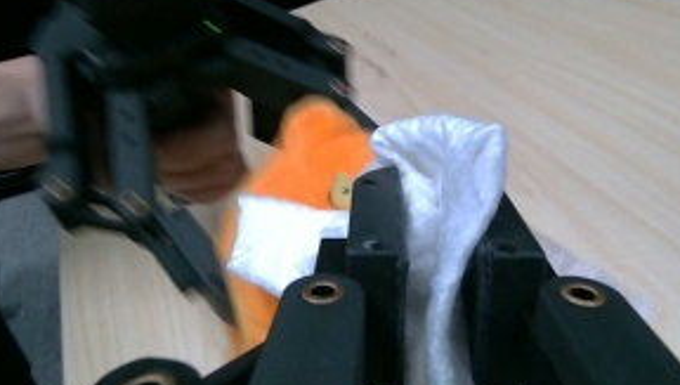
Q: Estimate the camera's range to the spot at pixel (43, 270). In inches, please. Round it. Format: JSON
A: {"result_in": 52}
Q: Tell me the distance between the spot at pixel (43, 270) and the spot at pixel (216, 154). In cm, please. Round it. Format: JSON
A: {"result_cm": 131}
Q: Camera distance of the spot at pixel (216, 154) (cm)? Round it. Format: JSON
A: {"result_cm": 23}
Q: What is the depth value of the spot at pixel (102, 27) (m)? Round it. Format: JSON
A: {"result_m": 0.18}
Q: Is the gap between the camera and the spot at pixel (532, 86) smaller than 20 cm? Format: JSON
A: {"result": false}
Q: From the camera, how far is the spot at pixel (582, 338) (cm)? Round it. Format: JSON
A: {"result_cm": 6}
